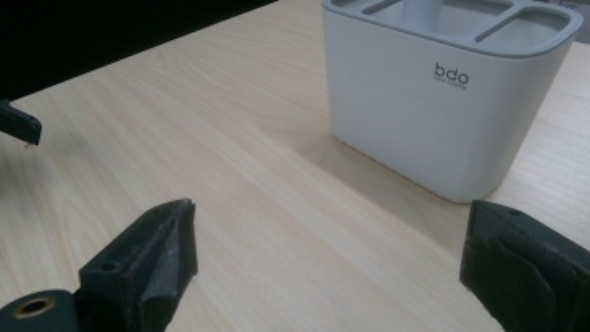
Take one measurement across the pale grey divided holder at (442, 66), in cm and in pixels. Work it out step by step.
Real size: about 14.2 cm
Edges: (331, 101), (542, 101)
Size in the image = 542 - 331 = 211 px
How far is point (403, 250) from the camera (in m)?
0.230
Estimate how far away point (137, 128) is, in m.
0.361
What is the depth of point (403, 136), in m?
0.247
